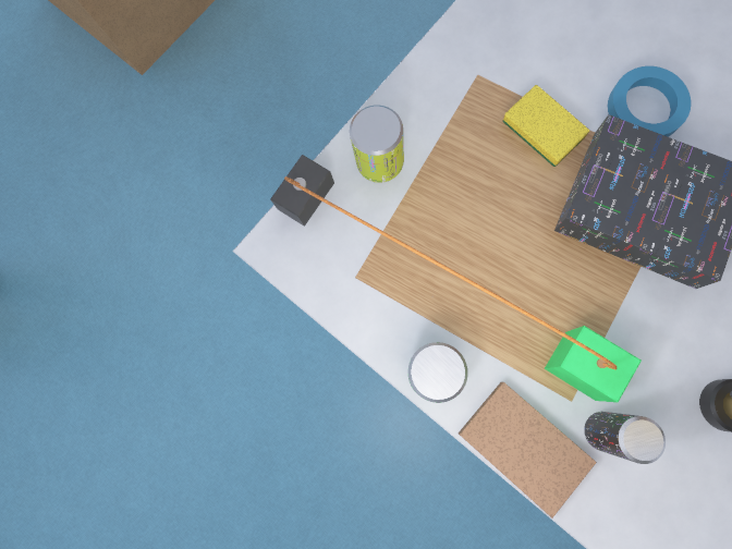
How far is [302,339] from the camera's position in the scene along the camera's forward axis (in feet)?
4.95

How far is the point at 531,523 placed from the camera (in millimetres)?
1369

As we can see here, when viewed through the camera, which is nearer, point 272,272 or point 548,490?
point 548,490

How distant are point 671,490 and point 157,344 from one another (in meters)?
1.28

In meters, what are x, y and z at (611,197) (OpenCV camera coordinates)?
(0.339, -0.106, 0.742)

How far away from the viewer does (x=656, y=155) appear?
2.460ft

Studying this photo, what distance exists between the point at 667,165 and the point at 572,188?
0.13 m

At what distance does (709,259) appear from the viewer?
715 mm

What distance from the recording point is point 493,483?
1.40 m

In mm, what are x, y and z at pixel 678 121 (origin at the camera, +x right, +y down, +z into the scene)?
(466, -228, 800)

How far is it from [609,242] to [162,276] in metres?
1.23

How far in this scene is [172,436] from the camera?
4.862ft

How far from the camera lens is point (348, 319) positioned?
80.3 centimetres

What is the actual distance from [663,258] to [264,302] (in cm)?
106.9

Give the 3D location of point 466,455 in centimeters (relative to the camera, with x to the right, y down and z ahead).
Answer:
(26.2, 47.2, 141.3)

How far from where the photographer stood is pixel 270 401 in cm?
148.1

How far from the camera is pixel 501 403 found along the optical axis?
735 mm

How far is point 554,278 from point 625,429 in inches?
9.68

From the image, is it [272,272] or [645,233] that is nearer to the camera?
[645,233]

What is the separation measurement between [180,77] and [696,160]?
4.840 ft
